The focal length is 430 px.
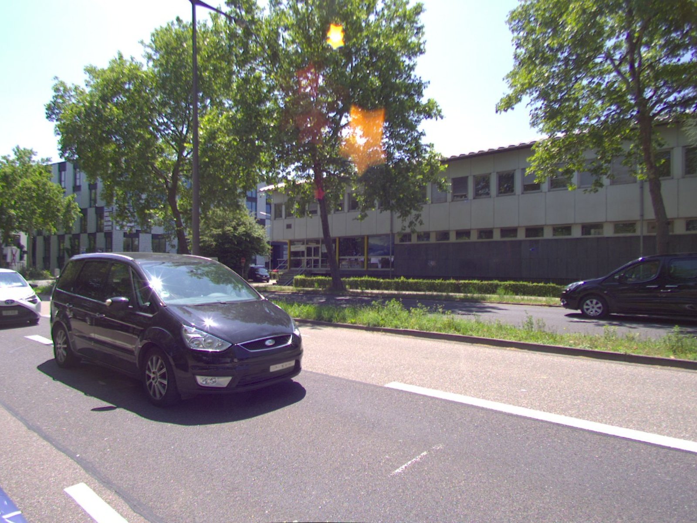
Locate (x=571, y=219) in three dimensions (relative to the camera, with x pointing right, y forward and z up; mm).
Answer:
(12434, 25175, 2325)

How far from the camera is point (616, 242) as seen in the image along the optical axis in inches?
957

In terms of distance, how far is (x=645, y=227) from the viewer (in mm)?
23539

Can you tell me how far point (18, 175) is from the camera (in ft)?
165

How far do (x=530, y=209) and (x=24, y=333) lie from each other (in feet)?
83.1

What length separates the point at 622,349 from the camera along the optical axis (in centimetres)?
727

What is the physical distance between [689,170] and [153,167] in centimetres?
3254

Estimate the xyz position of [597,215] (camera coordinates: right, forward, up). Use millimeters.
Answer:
(13411, 24383, 2389)

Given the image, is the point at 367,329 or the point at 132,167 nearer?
the point at 367,329

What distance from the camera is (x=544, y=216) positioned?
26.0m

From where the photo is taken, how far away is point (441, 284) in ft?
82.3

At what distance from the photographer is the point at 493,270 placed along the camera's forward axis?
28.3 m

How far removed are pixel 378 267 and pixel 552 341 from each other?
27002 mm

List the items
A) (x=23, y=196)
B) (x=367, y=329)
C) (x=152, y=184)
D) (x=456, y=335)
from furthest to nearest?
(x=23, y=196), (x=152, y=184), (x=367, y=329), (x=456, y=335)

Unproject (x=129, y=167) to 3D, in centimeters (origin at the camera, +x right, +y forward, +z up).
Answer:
(-1575, 3032, 661)

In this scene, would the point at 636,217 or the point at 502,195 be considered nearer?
the point at 636,217

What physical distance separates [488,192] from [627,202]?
374 inches

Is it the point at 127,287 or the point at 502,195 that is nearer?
the point at 127,287

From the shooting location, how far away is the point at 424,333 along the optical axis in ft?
30.1

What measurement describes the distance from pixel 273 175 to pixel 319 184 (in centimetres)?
320

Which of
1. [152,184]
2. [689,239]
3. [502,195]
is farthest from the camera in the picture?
[152,184]

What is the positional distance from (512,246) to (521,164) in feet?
16.0

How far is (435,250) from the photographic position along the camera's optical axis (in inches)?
1217
